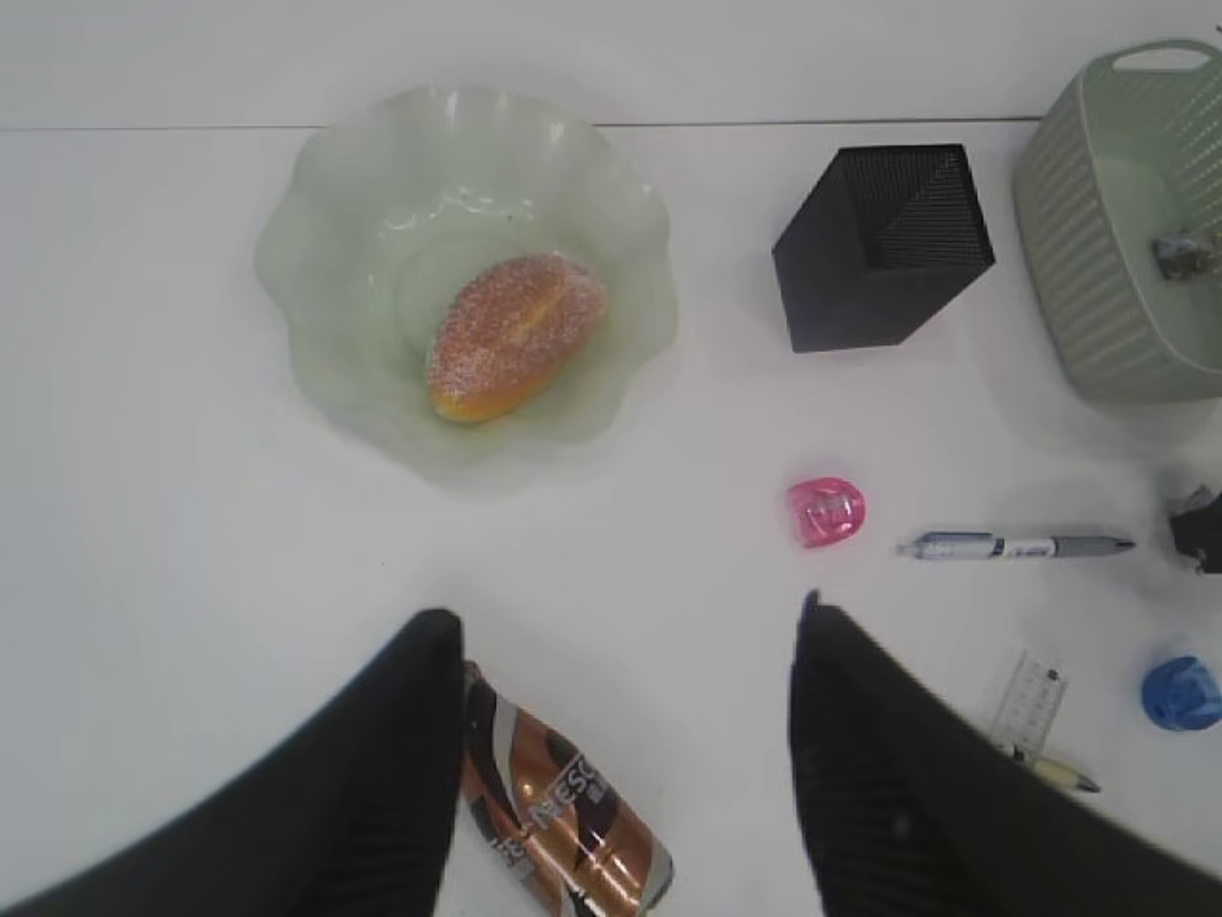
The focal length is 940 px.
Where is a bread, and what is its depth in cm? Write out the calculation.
Location: (527, 314)
Endpoints: (438, 412), (573, 261)
Span in the image = √((573 − 438)² + (412 − 261)²) = 203 px
True span ≈ 10.9 cm
Distance = focal length × true span ÷ span in the image = 940 × 10.9 ÷ 203 = 50.5 cm
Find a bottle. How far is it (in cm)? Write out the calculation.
Location: (548, 812)
Endpoints: (492, 846), (585, 761)
Span in the image = √((585 − 492)² + (846 − 761)²) = 126 px
True span ≈ 5.4 cm
Distance = focal length × true span ÷ span in the image = 940 × 5.4 ÷ 126 = 40.3 cm
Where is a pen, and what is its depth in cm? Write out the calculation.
Location: (936, 545)
Endpoints: (902, 545), (1135, 545)
Span in the image = 1135 − 902 = 233 px
True span ≈ 14.1 cm
Distance = focal length × true span ÷ span in the image = 940 × 14.1 ÷ 233 = 56.9 cm
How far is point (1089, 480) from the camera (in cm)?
57.3
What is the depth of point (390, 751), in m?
0.085
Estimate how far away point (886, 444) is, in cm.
55.8
